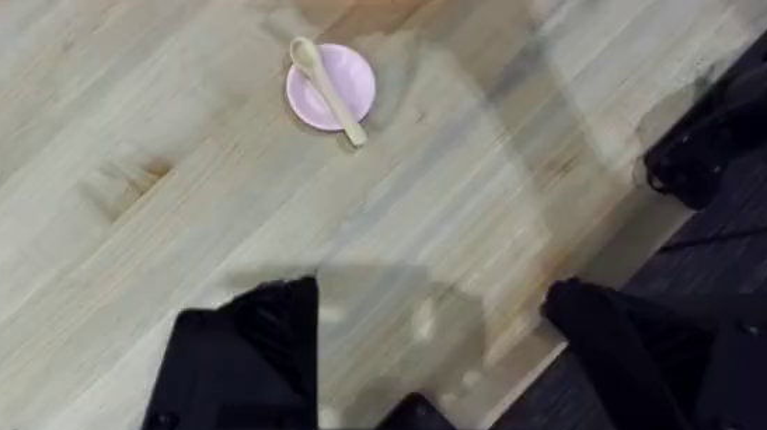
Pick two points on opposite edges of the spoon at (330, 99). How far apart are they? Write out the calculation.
True span ~ 11.7 cm
Edges: (295, 38), (357, 146)
Apparent span = sqrt((357 - 295)**2 + (146 - 38)**2) = 125 px
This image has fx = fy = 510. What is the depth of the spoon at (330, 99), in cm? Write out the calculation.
Depth = focal length * true span / apparent span = 510 * 11.7 / 125 = 47.7 cm
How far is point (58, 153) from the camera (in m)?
0.447
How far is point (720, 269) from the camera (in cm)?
122.5
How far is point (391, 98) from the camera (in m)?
0.466
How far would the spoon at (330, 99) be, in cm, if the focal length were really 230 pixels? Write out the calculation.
Depth = focal length * true span / apparent span = 230 * 11.7 / 125 = 21.5 cm
